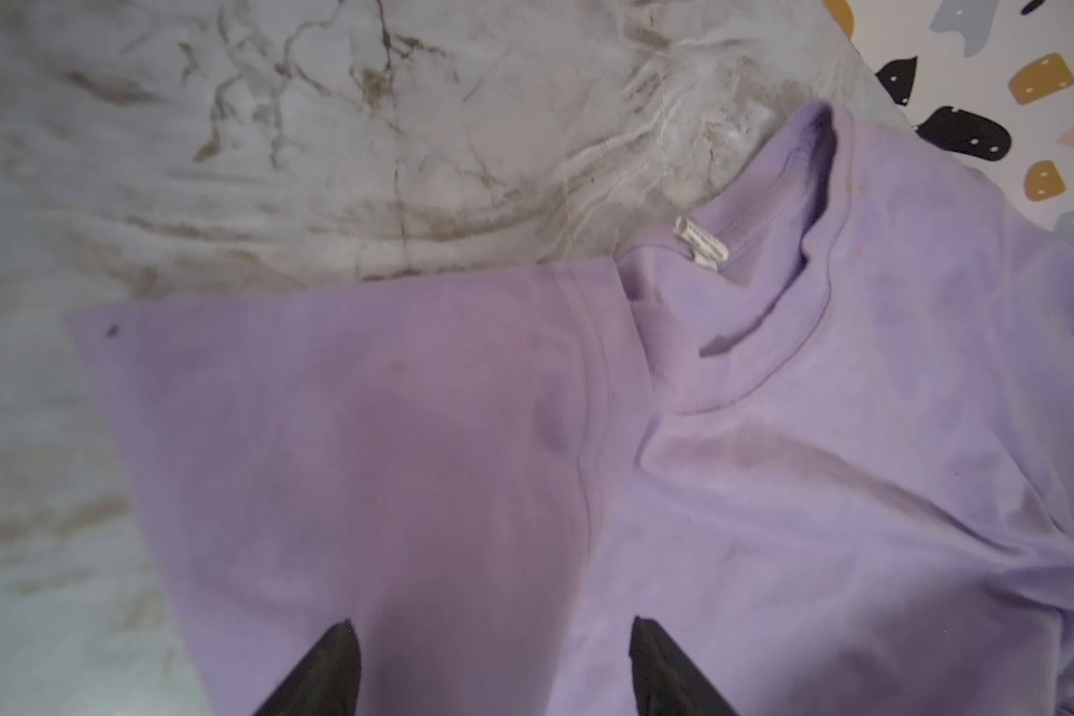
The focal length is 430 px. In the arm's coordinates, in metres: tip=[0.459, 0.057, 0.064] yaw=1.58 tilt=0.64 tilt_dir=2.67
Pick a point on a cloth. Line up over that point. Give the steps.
Cloth: at (797, 452)
Spot straight below the gripper: (440, 583)
Offset right in the image ≈ 0.148 m
Offset up in the image ≈ 0.039 m
Image right, in the arm's axes = (cos(yaw), sin(yaw)) = (cos(1.58), sin(1.58)) = (-0.009, 1.000)
Image up, in the arm's axes = (-sin(yaw), cos(yaw)) = (-1.000, -0.009)
Move = offset right * image right + offset up * image up = 0.148 * (-0.009, 1.000) + 0.039 * (-1.000, -0.009) = (-0.040, 0.148) m
New position = tip + move = (0.459, 0.057) + (-0.040, 0.148) = (0.419, 0.205) m
Distance to move = sqrt((-0.040)^2 + 0.148^2) = 0.153 m
Lined up to begin with (within 0.02 m)? 0.153 >= 0.02, so no
